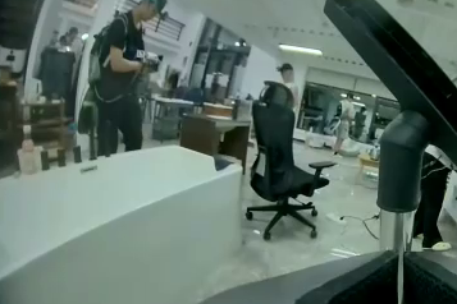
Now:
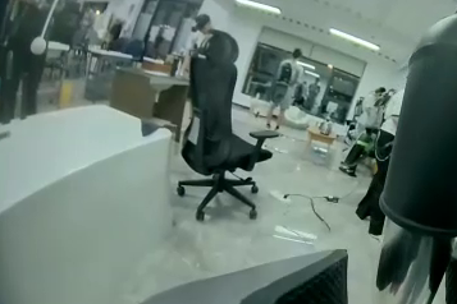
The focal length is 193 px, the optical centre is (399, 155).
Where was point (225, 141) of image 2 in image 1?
[289, 172]
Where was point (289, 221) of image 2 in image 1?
[346, 240]
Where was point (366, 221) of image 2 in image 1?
[418, 239]
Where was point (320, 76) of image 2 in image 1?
[365, 105]
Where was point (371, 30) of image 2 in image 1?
hidden
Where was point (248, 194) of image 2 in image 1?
[309, 217]
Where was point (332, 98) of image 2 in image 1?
[379, 125]
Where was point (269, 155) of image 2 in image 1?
[326, 182]
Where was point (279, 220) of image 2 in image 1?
[337, 239]
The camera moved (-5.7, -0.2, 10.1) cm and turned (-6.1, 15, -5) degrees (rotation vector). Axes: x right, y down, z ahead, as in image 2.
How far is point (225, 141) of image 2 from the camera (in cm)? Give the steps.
Same point in image 1: (289, 172)
Lens distortion: too large to triangulate
Depth by eye ≈ 92.5 cm
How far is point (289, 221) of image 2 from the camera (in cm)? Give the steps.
Same point in image 1: (346, 240)
Lens distortion: too large to triangulate
Depth by eye ≈ 132.2 cm
